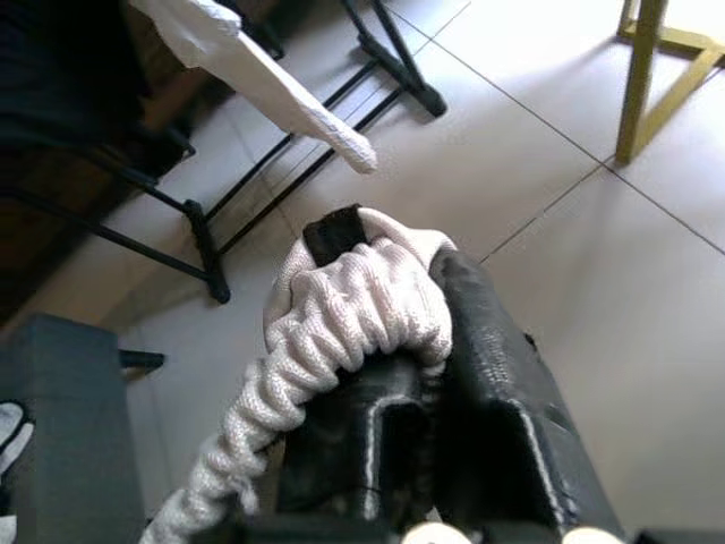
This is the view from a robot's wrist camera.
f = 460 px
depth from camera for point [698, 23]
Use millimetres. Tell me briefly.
It's about 845 millimetres away.
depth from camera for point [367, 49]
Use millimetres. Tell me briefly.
It's about 1195 millimetres away.
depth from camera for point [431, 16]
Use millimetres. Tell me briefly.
It's about 1222 millimetres away.
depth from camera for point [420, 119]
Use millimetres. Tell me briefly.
It's about 1099 millimetres away.
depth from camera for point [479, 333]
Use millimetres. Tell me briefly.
It's about 63 millimetres away.
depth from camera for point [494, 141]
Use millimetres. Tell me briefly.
It's about 970 millimetres away.
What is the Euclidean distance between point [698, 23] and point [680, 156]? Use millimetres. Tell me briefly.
They're about 274 millimetres apart.
